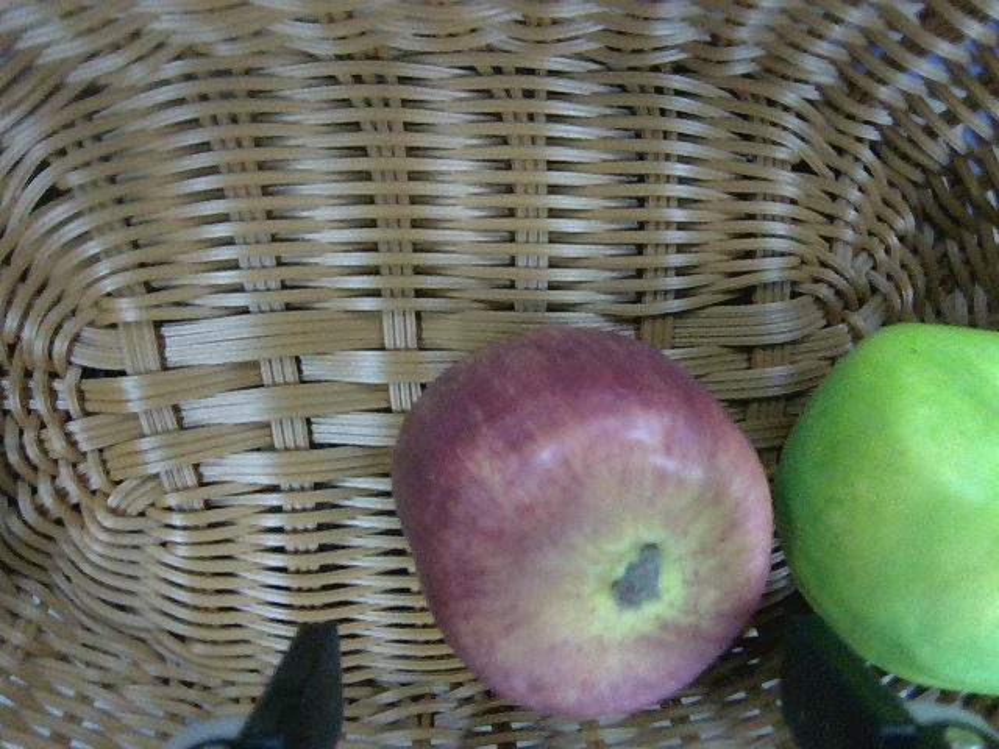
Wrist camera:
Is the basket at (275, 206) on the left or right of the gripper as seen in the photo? left
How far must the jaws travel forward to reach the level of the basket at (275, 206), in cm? ~2.6 cm
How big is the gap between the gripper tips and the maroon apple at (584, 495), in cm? ~4.8 cm
